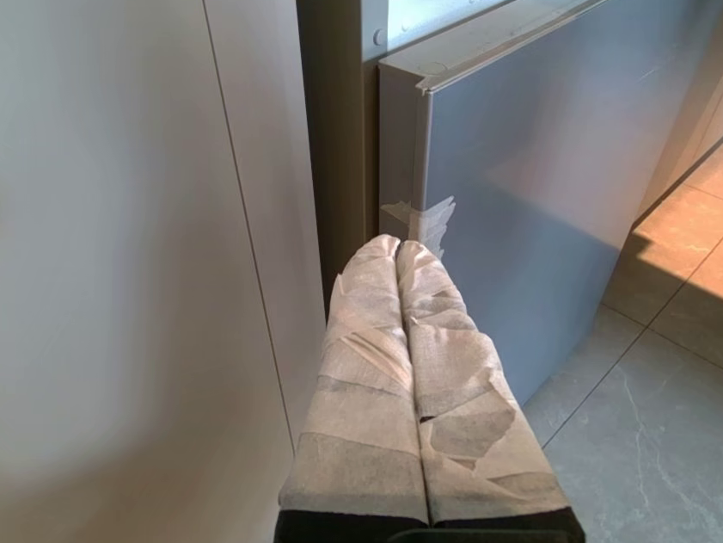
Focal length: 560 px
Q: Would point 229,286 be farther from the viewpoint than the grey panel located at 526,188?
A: nope
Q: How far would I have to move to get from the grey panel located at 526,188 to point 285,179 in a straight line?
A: around 25.1 cm
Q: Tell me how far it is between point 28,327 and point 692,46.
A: around 80.1 cm
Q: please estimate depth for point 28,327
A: around 30.5 cm
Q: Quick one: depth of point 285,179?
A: around 41.1 cm
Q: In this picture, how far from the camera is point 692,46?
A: around 72.7 cm
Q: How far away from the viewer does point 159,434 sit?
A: around 43.6 cm
